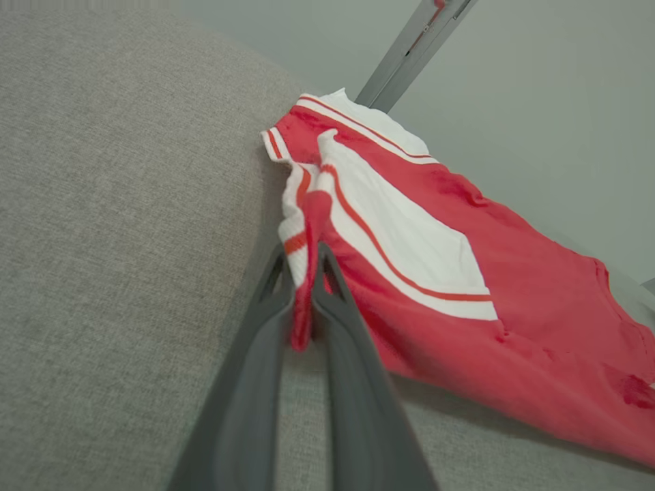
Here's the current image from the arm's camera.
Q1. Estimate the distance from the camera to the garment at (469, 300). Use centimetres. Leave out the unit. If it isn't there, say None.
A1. 20.9

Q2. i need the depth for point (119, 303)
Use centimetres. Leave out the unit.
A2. 12.7

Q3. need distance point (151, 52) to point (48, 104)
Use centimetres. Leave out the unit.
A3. 10.4

